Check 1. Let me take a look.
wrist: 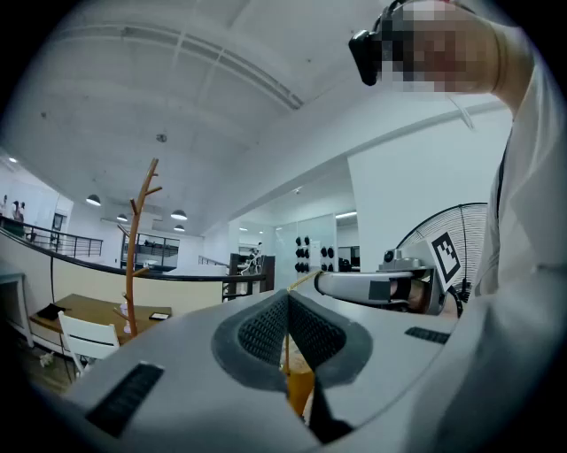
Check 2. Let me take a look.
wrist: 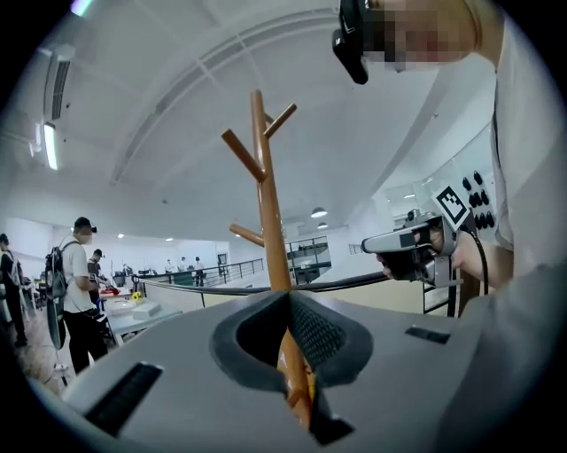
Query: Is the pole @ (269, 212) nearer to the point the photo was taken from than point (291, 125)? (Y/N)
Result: Y
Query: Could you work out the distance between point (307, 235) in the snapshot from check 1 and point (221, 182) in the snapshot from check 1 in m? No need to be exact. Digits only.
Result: 3.3
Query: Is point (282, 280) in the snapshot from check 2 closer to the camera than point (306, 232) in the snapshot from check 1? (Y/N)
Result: Y
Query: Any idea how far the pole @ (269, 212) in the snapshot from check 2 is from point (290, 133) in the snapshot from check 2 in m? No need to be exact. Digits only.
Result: 3.0
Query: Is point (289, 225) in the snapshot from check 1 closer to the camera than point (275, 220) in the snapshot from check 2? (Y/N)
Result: N
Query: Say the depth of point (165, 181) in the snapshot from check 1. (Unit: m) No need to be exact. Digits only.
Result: 3.5
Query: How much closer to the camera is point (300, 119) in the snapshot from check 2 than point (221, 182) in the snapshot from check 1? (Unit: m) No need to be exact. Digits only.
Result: 1.9
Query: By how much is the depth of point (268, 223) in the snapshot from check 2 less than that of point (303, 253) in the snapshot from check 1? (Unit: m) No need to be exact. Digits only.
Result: 3.6
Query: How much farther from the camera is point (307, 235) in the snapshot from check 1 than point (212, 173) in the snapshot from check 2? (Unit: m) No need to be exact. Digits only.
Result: 0.7
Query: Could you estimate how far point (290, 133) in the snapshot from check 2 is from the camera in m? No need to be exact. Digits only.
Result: 2.5
